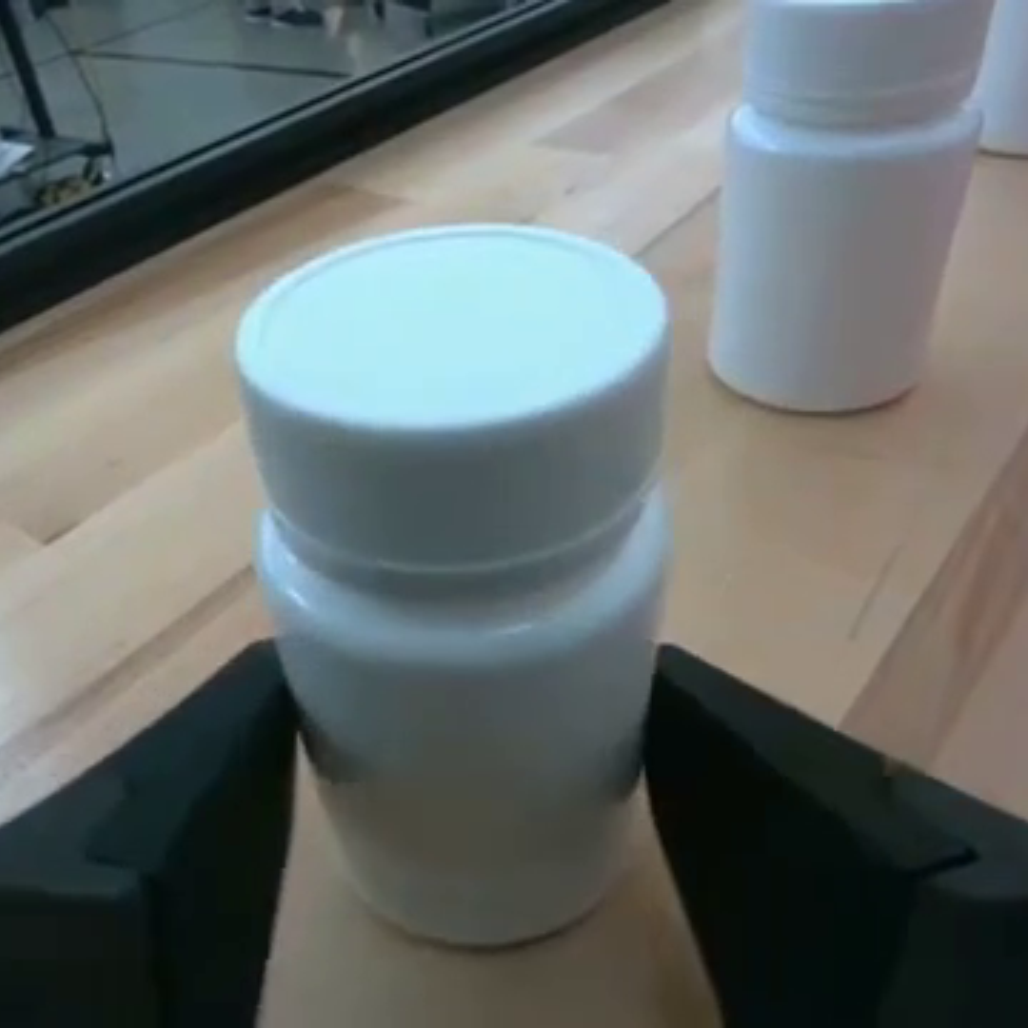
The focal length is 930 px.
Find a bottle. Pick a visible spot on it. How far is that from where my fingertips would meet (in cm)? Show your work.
Where the fingertips would meet: pixel (471, 684), depth ≈ 11.0 cm
Bottle: pixel (455, 352), depth ≈ 6.8 cm
Ahead = object depth - fingertip depth = 6.8 - 11.0 = -4.2 cm
Right of the fingertips ≈ -0.5 cm
Down from the fingertips ≈ -3.2 cm
Distance = sqrt(ahead^2 + right^2 + down^2) = sqrt((-4.2)^2 + (-0.5)^2 + (-3.2)^2) = 5.3 cm
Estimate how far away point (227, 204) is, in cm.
29.6
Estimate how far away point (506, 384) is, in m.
0.06
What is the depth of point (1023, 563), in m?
0.14
